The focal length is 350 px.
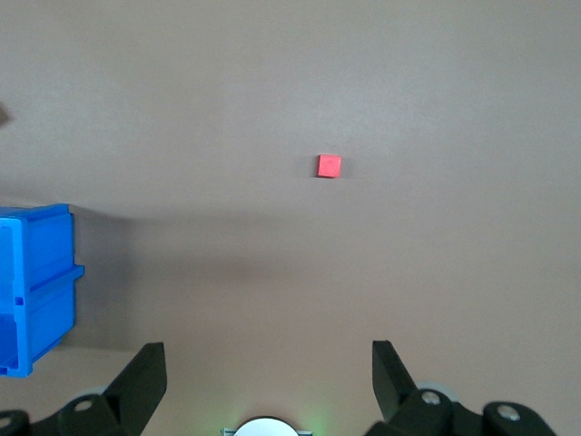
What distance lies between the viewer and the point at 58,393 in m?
0.706

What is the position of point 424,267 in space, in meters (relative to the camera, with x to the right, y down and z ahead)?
(0.246, 0.089, 0.653)

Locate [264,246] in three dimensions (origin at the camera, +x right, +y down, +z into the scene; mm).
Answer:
(-51, 50, 649)

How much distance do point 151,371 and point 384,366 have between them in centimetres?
8.8

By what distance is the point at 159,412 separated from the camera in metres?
0.711

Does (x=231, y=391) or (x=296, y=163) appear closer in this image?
(x=296, y=163)

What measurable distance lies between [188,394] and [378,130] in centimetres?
62.9

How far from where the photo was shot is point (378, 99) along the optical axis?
23.70 inches

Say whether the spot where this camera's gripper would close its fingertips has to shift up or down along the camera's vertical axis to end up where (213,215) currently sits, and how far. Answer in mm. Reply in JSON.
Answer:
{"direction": "up", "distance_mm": 67}

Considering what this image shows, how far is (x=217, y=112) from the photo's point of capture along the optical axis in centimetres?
60.8

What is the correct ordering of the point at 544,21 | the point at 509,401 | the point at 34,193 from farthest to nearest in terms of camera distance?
1. the point at 509,401
2. the point at 34,193
3. the point at 544,21

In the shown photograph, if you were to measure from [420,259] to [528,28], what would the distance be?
0.427 meters

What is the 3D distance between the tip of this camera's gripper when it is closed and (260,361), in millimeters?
570

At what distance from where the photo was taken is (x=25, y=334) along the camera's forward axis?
518 millimetres

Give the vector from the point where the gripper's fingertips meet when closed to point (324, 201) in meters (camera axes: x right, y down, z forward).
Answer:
(0.068, -0.093, 0.470)

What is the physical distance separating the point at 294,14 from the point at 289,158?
23.7cm

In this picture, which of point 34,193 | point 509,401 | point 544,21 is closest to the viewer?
point 544,21

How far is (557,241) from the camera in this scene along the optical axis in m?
0.641

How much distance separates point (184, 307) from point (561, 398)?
766 mm

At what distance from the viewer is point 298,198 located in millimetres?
633

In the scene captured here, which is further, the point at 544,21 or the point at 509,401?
the point at 509,401

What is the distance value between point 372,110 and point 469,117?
170mm

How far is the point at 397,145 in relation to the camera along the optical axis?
616 mm

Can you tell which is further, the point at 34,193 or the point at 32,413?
the point at 32,413

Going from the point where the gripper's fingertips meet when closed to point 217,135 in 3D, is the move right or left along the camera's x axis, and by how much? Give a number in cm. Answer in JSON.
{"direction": "left", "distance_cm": 12.1}

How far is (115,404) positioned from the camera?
11.2 cm

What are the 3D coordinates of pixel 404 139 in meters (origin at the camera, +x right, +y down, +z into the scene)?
(0.196, -0.140, 0.613)
